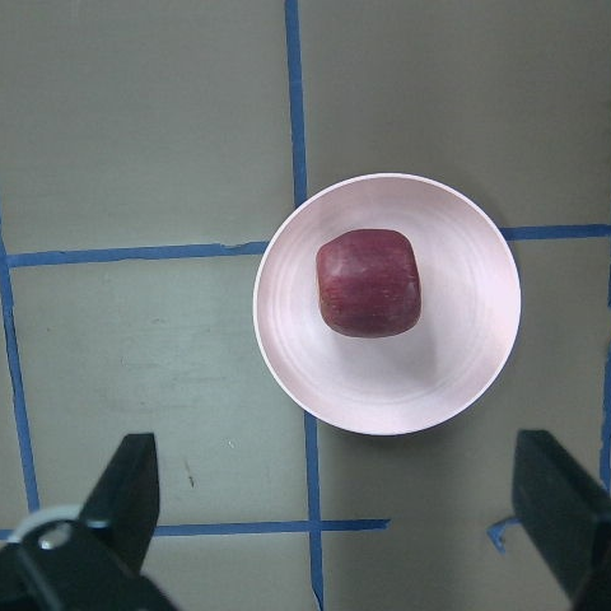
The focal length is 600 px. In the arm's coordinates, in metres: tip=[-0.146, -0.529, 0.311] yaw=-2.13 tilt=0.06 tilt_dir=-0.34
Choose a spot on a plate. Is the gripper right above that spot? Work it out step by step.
Plate: at (404, 382)
Going straight down, the gripper lands at: (321, 307)
Gap right in the picture ≈ 0.066 m
Gap up in the picture ≈ -0.071 m
Picture right, in the arm's axes = (cos(yaw), sin(yaw)) = (cos(-2.13), sin(-2.13)) = (-0.531, -0.848)
Picture up, in the arm's axes = (-sin(yaw), cos(yaw)) = (0.848, -0.531)
Move = gap right * picture right + gap up * picture up = 0.066 * (-0.531, -0.848) + (-0.071) * (0.848, -0.531) = (-0.095, -0.018) m
Goal = tip + move = (-0.146, -0.529) + (-0.095, -0.018) = (-0.241, -0.547) m
Distance to move = sqrt((-0.095)^2 + (-0.018)^2) = 0.097 m
Lined up (within 0.02 m)? 0.097 >= 0.02, so no
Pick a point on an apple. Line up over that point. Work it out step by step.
Apple: at (367, 266)
Going straight down, the gripper lands at: (321, 307)
Gap right in the picture ≈ 0.029 m
Gap up in the picture ≈ 0.027 m
Picture right, in the arm's axes = (cos(yaw), sin(yaw)) = (cos(-2.13), sin(-2.13)) = (-0.531, -0.848)
Picture up, in the arm's axes = (-sin(yaw), cos(yaw)) = (0.848, -0.531)
Move = gap right * picture right + gap up * picture up = 0.029 * (-0.531, -0.848) + 0.027 * (0.848, -0.531) = (0.007, -0.039) m
Goal = tip + move = (-0.146, -0.529) + (0.007, -0.039) = (-0.139, -0.568) m
Distance to move = sqrt(0.007^2 + (-0.039)^2) = 0.040 m
Already lined up (within 0.02 m)? 0.040 >= 0.02, so no
